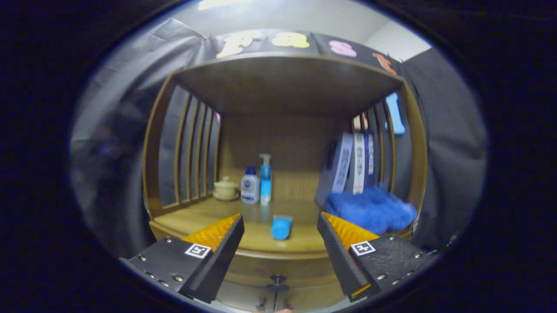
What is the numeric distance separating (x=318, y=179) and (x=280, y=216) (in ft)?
0.833

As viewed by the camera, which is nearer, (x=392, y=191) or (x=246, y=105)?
(x=392, y=191)

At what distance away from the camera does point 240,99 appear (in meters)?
0.392

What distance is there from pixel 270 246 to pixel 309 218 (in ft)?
0.514

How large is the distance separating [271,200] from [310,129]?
346 mm

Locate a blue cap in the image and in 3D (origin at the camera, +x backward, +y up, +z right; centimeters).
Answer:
(250, 170), at (-45.8, -3.1, -10.5)

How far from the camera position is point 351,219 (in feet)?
0.650

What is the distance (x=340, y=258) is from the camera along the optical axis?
6.7cm

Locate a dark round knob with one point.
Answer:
(277, 282)

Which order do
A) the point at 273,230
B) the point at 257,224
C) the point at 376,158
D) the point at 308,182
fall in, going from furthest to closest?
the point at 308,182
the point at 376,158
the point at 257,224
the point at 273,230

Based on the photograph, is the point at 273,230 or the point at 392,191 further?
the point at 392,191

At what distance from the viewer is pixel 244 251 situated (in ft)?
0.563

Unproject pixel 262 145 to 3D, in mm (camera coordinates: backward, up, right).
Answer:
(-551, 74, -80)

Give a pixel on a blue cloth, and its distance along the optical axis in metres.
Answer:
(372, 211), 0.210 metres

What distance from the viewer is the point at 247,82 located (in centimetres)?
29.9

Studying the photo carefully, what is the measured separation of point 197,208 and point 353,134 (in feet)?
1.677

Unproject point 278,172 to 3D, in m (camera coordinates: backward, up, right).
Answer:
(-0.538, -0.044, -0.016)

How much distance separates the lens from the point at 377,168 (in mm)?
349

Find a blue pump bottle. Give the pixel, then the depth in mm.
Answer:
(266, 178), 462 mm

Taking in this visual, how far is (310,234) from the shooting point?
239mm

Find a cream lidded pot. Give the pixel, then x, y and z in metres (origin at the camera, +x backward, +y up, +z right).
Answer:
(225, 188), at (-0.432, -0.099, -0.187)

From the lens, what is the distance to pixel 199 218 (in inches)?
10.43
